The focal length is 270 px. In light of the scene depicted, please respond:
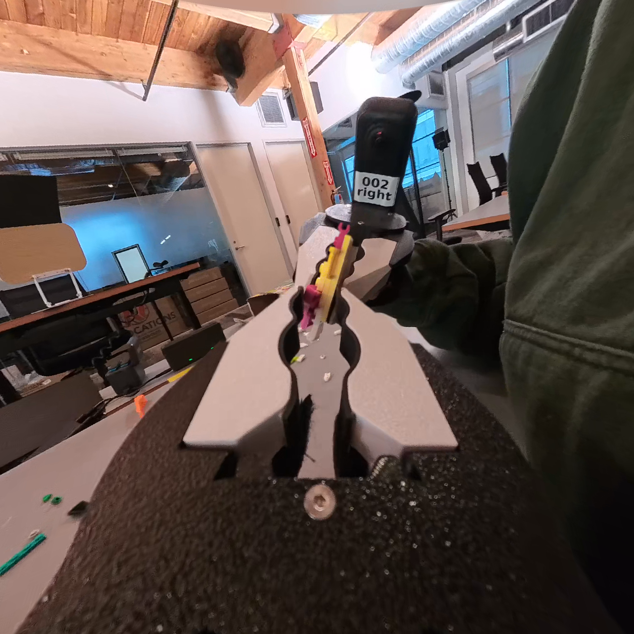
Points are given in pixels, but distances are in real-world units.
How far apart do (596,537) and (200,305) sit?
4308 mm

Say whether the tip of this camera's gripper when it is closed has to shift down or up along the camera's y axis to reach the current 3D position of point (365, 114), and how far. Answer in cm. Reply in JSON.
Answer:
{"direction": "up", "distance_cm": 13.6}

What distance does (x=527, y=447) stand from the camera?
0.132 m

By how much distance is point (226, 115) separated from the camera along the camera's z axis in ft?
13.076

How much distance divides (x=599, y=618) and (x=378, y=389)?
51 mm

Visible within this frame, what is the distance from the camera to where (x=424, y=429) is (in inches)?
2.62

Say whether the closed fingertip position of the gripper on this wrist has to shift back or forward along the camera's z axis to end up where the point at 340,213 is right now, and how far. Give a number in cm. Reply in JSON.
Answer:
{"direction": "forward", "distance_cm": 9.1}

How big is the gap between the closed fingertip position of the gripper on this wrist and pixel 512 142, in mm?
172

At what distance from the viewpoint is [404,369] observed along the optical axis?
0.084 meters

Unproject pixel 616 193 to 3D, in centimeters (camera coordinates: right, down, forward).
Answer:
(13.0, -5.4, 11.5)

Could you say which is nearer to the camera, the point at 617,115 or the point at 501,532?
the point at 501,532

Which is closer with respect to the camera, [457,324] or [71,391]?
[457,324]

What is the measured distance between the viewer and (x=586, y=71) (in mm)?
134

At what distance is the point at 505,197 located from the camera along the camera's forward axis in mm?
2123

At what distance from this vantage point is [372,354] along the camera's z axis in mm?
90

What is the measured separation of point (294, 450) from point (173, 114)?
15.487 feet

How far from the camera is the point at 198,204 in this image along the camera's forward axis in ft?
12.755

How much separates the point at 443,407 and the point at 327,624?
0.052m

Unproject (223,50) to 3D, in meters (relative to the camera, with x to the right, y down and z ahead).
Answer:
(-1.219, -3.456, 3.452)

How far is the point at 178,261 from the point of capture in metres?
3.763

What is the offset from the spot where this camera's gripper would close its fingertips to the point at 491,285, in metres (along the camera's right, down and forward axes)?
(0.175, -0.017, 0.115)

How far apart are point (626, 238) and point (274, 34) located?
4.592 metres

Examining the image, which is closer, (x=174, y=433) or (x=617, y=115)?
(x=174, y=433)

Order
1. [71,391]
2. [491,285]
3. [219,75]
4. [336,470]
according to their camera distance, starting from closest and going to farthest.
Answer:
[336,470], [491,285], [71,391], [219,75]

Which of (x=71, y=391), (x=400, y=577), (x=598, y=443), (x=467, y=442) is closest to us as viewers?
(x=400, y=577)

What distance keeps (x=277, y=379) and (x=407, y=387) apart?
39mm

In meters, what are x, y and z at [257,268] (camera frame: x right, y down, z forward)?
(-1.023, -0.824, 4.564)
